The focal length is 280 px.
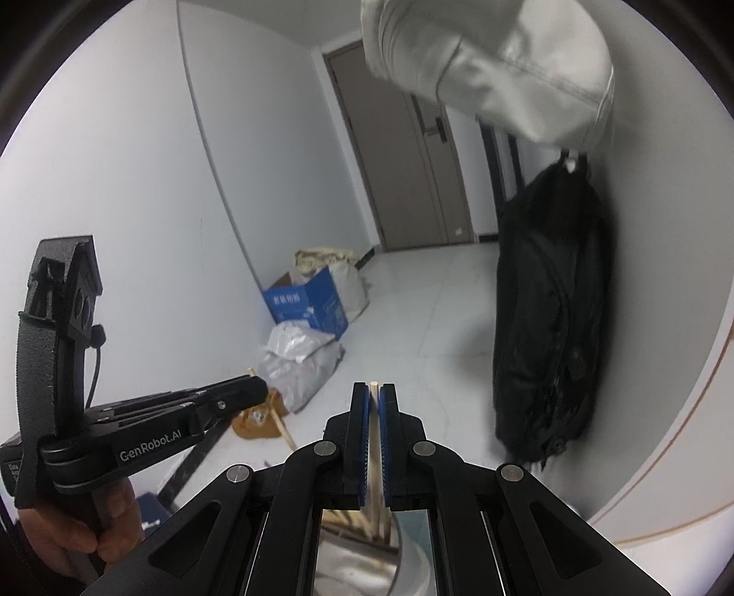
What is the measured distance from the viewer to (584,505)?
25.0 cm

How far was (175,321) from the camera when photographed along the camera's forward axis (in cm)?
93.9

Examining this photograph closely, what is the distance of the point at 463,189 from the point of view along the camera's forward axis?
2051mm

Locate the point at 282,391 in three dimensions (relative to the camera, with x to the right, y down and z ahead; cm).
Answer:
(-37.8, 29.7, 108.3)

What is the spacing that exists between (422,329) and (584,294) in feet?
3.84

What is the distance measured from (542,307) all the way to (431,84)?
0.24 metres

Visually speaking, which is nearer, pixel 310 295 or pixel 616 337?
pixel 616 337

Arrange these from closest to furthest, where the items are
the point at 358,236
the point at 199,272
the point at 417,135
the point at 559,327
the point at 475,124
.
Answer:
1. the point at 559,327
2. the point at 199,272
3. the point at 475,124
4. the point at 417,135
5. the point at 358,236

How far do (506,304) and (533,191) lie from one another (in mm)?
169

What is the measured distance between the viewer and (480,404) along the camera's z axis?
0.91 meters

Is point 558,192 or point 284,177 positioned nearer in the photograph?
point 558,192

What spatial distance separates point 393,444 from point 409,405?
97.5 cm

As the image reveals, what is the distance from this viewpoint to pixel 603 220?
8.51 inches

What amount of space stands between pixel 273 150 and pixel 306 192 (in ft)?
1.27

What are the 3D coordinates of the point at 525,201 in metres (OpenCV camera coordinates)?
(0.188, -0.146, 0.298)

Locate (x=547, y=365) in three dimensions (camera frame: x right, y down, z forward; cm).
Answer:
(19.7, 5.4, 27.8)

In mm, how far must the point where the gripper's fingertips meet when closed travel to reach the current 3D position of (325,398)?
1093

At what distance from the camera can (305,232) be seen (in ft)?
5.65

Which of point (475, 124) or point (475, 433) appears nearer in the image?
point (475, 433)

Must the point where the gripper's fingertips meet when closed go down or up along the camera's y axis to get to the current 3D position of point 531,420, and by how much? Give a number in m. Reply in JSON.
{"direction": "down", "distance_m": 0.111}

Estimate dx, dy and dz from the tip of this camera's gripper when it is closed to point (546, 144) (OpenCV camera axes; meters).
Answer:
(0.138, -0.178, 0.037)

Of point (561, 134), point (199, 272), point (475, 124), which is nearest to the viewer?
point (561, 134)

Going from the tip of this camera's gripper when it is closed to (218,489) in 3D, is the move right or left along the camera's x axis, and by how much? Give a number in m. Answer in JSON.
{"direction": "left", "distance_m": 0.042}

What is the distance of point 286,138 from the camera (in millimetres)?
1506

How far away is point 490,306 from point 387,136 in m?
1.64

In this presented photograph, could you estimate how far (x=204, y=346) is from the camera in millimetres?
1067

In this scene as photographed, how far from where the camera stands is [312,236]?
1794mm
